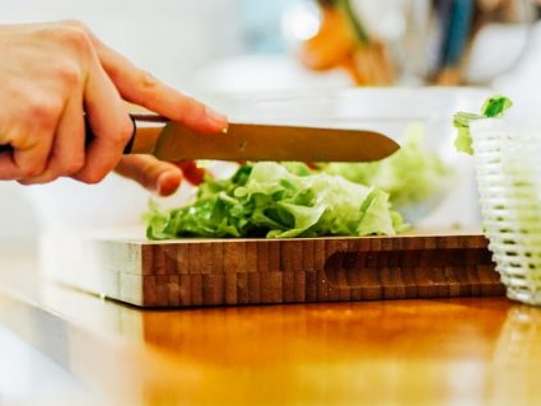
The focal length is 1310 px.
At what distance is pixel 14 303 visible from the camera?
3.73 ft

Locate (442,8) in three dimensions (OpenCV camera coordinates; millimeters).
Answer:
(236, -267, 1805)

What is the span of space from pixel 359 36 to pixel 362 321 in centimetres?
109

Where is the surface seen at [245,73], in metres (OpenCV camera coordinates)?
(-0.04, -0.22, 2.18)

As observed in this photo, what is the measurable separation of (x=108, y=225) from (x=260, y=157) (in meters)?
0.64

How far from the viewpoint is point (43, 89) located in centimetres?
78

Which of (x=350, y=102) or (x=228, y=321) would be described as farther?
(x=350, y=102)

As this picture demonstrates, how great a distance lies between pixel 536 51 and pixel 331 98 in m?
0.69

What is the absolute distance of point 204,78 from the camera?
92.7 inches

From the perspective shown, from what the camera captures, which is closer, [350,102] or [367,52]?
[350,102]

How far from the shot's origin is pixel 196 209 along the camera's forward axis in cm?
106

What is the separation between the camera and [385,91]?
1343 mm

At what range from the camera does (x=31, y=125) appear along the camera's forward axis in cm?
78

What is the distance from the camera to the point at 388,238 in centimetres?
102

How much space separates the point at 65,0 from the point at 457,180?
119 cm

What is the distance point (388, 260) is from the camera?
41.1 inches

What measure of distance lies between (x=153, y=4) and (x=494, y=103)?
4.92ft

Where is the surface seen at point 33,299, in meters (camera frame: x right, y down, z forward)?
(-0.20, 0.08, 1.08)

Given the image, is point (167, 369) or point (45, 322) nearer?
point (167, 369)

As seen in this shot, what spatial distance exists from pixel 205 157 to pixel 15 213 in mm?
1482

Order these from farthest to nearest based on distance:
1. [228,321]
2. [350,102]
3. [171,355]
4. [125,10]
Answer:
[125,10]
[350,102]
[228,321]
[171,355]

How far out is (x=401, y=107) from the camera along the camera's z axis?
1.34m

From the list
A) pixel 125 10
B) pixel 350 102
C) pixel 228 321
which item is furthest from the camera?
pixel 125 10
